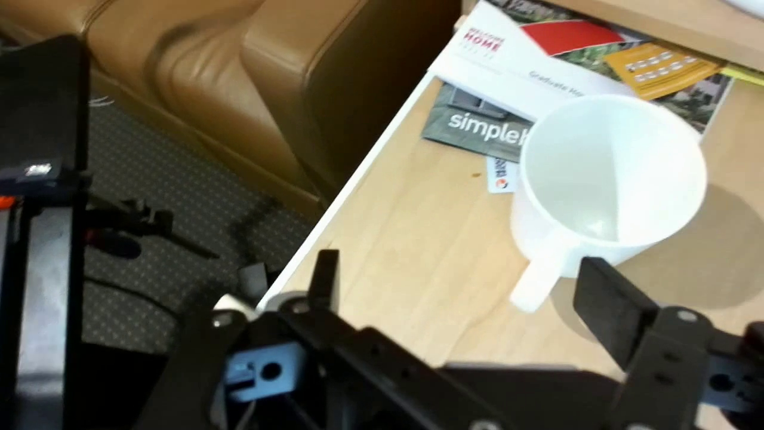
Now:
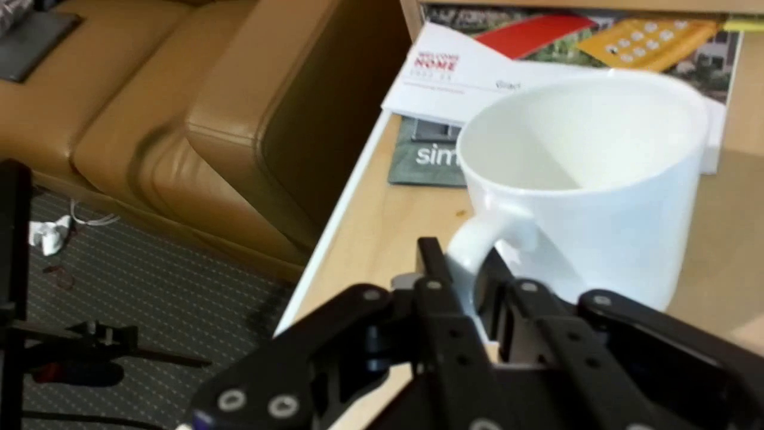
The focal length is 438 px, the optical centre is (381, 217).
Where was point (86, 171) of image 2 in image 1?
[98, 50]
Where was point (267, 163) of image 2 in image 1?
[310, 93]
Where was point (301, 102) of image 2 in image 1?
[351, 43]
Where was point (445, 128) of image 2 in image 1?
[479, 101]
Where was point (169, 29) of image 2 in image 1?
out of view
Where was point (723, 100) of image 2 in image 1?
[701, 130]
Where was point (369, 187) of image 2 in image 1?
[404, 137]
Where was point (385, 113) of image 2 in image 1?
[429, 76]
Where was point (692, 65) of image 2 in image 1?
[687, 97]
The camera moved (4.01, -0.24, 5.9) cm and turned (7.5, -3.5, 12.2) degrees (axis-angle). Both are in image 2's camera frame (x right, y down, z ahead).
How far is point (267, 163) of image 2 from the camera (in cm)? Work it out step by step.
Same point in image 1: (310, 93)
Lens distortion: small
With the camera's turn undone = (310, 93) rotated by (-7.5, 3.5, -12.2) degrees = (321, 168)
Shift in x = 321 - 267 = 54 px
Pixels from centre = 321 - 381 = -60 px
Depth = (focal length * move right - pixels from centre * move ahead) / shift = (438 * 4.01 - (-60) * 5.9) / 54 = (1756.38 - (-354)) / 54 = 2110.38 / 54 = 39.1 cm
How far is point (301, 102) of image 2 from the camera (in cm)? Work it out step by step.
Same point in image 1: (351, 43)
Lens distortion: small
With the camera's turn undone = (351, 43) rotated by (-7.5, 3.5, -12.2) degrees = (350, 114)
Shift in x = 350 - 301 = 49 px
Pixels from centre = 350 - 381 = -31 px
Depth = (focal length * move right - pixels from centre * move ahead) / shift = (438 * 4.01 - (-31) * 5.9) / 49 = (1756.38 - (-182.9)) / 49 = 1939.28 / 49 = 39.6 cm
